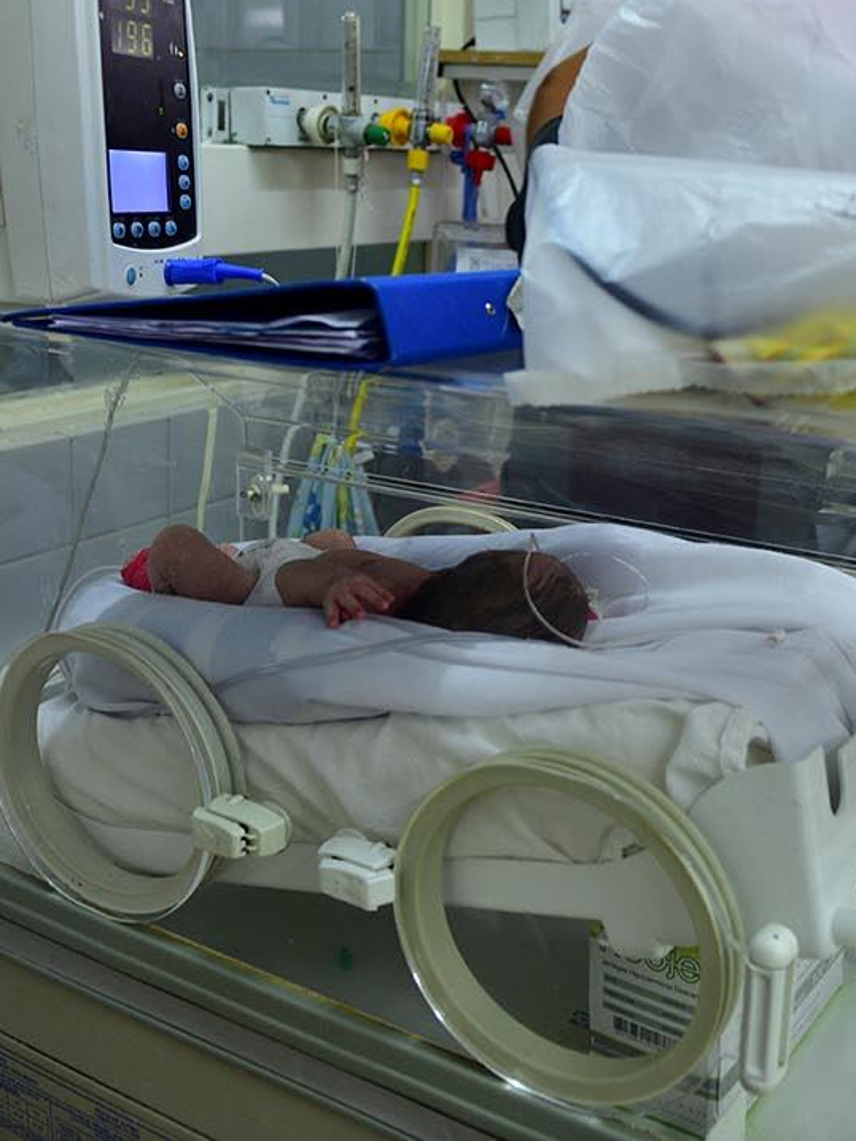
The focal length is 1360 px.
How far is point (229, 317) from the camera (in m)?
0.853
